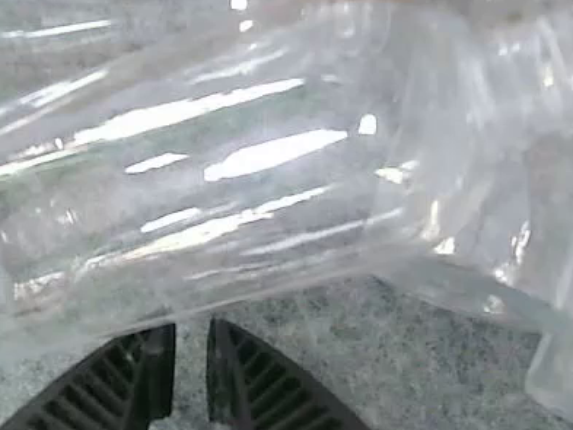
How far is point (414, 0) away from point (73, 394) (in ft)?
0.36

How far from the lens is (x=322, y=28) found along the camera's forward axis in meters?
0.14

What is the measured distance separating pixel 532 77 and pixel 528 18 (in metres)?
0.01

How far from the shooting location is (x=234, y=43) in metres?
0.14

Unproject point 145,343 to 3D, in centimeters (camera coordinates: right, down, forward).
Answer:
(-2.6, 2.3, 11.7)

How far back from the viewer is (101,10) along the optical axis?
142mm

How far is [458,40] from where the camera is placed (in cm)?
14.9

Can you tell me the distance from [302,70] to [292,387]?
0.07m

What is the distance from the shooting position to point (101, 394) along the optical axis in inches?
4.08

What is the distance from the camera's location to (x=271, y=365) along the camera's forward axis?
0.12 meters

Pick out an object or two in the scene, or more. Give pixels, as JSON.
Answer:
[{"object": "clear bottle", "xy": [171, 187]}]

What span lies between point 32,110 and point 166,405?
0.07 m

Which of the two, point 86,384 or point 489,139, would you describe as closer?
point 86,384

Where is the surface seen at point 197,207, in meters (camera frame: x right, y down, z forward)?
(-0.018, -0.002, 0.134)

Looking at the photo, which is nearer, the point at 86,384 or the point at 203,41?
the point at 86,384

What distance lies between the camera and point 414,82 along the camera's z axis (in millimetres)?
144

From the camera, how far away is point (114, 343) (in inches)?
4.61
